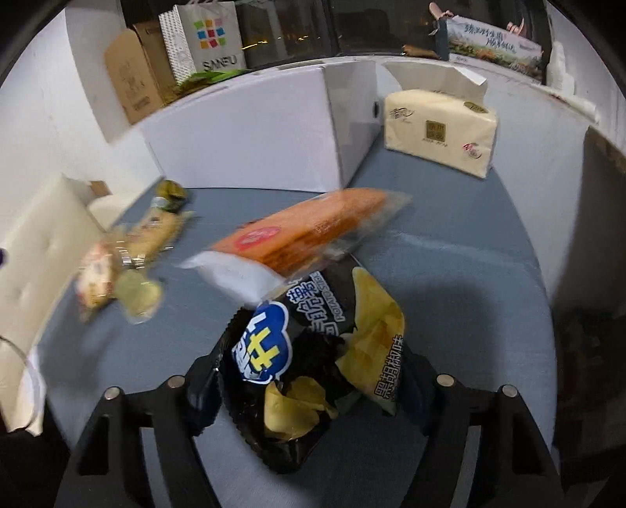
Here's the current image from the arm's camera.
Q: How far apart are the black potato chip bag at (313, 352) and point (360, 203) in real space, point to point (meters)? Round it. Number only.
A: 0.11
Q: Which is the more distant of the orange snack pack at (313, 231) and the tissue pack at (440, 129)?
A: tissue pack
Q: What's the camera depth reading for point (118, 311) (meters)? Round it. Number only.
A: 0.18
Q: What's the as-the-crow-flies distance from the grey table at (450, 266) to the orange snack pack at (313, 231) (meters)? Round it. Number only.
A: 0.10
